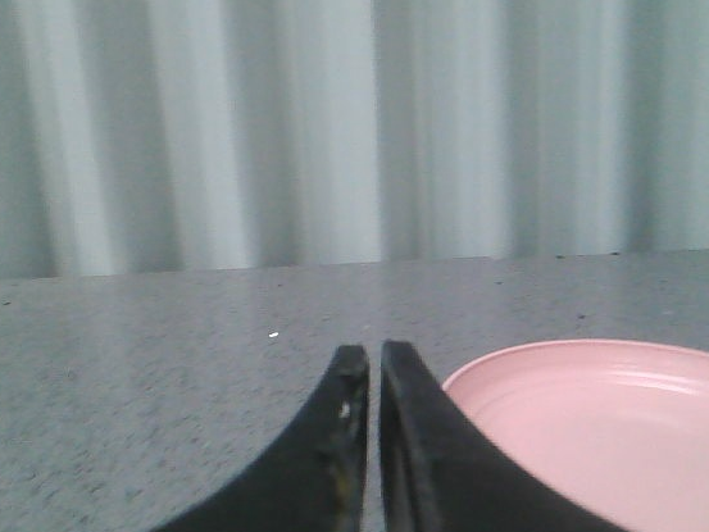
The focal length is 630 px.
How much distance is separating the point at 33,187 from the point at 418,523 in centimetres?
73.8

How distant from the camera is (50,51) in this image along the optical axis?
64.9 cm

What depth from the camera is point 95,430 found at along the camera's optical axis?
0.379m

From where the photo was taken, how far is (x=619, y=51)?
0.660 m

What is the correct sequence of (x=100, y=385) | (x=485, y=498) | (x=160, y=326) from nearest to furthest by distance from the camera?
(x=485, y=498)
(x=100, y=385)
(x=160, y=326)

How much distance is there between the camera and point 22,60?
2.185 ft

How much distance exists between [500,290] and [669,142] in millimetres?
279

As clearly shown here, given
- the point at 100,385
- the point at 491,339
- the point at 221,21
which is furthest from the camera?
the point at 221,21

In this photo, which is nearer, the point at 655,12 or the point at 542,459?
the point at 542,459

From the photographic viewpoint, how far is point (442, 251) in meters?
0.735

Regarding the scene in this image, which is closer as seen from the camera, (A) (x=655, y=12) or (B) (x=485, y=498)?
(B) (x=485, y=498)

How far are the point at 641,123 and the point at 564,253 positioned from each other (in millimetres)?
164

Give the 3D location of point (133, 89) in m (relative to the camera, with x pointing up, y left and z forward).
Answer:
(0.188, 0.234, 0.673)

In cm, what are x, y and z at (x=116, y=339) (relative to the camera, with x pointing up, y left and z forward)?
(-5.8, 19.1, 51.9)

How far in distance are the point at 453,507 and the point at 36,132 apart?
0.730 m

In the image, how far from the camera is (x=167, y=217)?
71.9 centimetres

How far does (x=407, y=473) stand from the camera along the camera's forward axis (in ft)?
0.251

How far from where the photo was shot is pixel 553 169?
710 millimetres

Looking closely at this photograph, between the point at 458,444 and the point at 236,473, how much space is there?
27.5 centimetres

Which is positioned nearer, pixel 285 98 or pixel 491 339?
pixel 491 339

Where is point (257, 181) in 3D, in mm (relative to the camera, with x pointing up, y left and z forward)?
(94, 107, 697)

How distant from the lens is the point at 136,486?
12.68 inches

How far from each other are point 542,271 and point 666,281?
0.118 metres
